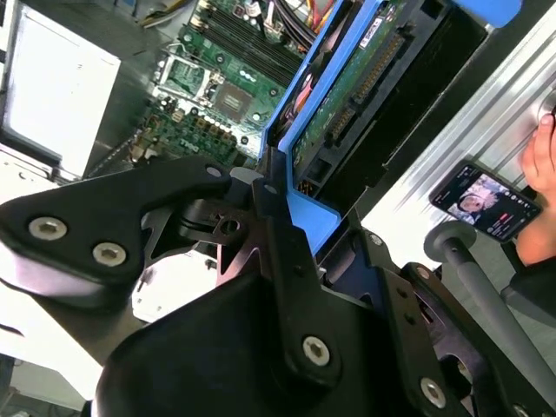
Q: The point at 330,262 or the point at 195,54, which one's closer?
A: the point at 330,262
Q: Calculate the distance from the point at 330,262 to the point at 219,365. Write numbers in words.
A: seventy-eight millimetres
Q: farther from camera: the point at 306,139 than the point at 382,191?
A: no
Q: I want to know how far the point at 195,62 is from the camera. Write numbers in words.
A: four hundred ten millimetres
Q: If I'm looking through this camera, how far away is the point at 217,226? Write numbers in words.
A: one hundred seven millimetres
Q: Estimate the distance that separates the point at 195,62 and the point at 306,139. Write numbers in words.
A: three hundred nineteen millimetres
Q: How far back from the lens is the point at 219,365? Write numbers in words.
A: sixty millimetres
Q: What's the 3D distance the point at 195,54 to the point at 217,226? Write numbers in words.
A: three hundred sixty-four millimetres
